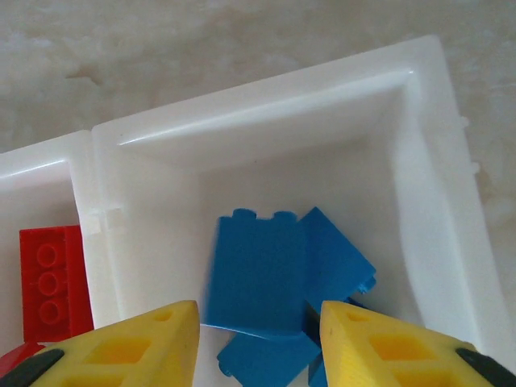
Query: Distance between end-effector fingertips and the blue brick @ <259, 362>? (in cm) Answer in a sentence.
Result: The distance from the fingertips to the blue brick @ <259, 362> is 6.4 centimeters.
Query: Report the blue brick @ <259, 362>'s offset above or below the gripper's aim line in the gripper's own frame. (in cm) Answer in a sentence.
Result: The gripper's vertical error to the blue brick @ <259, 362>, expressed in its own frame, is 5.8 centimeters down.
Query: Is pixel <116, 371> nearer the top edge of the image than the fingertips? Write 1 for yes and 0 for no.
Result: 0.
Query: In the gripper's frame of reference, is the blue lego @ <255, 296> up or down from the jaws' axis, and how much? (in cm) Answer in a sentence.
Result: In the tool frame, the vertical correction needed to align with the blue lego @ <255, 296> is 2.1 centimeters down.
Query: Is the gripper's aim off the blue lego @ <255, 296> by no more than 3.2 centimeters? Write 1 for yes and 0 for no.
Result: 1
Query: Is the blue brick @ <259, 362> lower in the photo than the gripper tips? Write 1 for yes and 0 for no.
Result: 1.
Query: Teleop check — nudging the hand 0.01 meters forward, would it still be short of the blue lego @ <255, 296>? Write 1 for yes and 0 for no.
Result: 1
